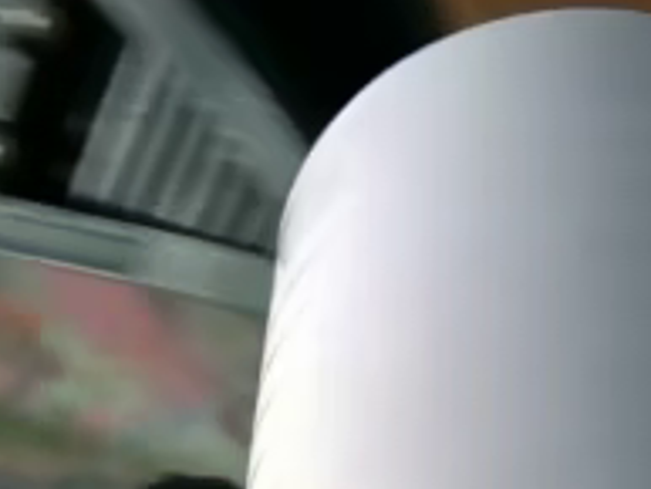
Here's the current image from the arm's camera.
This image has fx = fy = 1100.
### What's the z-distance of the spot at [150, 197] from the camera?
Around 173 mm

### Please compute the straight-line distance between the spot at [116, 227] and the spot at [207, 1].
Around 35 mm

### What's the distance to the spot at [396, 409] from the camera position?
Around 82 mm

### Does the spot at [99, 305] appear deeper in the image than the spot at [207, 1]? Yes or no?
Yes

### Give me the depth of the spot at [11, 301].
Around 1130 mm

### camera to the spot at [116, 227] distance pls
Around 171 mm

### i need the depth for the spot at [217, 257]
Around 168 mm

